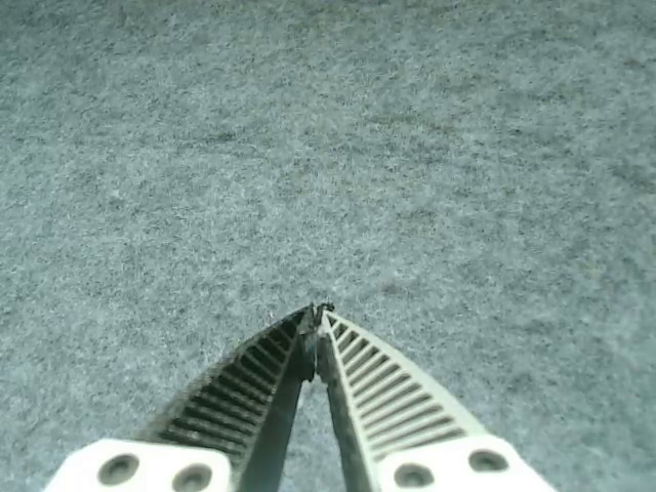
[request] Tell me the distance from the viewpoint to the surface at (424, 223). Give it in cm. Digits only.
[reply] 17.7
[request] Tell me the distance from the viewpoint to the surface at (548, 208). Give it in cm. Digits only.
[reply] 17.0
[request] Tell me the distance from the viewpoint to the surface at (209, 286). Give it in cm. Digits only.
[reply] 18.7
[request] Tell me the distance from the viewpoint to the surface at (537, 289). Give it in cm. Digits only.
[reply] 15.9
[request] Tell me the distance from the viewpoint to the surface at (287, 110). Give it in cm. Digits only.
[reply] 21.3
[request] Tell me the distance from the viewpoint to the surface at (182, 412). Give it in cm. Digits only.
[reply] 8.9
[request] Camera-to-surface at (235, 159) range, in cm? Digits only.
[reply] 20.9
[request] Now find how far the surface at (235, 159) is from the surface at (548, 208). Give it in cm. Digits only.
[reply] 13.1
